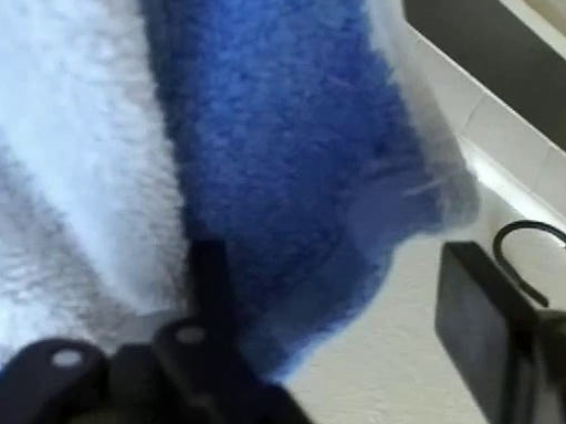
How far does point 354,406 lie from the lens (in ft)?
2.560

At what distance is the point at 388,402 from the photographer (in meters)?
0.784

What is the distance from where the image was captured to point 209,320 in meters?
0.132

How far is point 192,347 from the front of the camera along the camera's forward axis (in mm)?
121

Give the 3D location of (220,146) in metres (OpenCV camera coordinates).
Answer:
(-0.013, -0.013, 0.162)

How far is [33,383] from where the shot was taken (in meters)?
0.109

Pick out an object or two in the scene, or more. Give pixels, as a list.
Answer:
- blanket [10, 31]

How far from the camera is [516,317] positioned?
14.1cm

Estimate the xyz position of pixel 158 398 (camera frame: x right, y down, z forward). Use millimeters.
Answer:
(-18, 27, 117)

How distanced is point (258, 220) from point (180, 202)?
0.018m

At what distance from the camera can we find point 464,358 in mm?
163

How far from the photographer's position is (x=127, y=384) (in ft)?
0.390
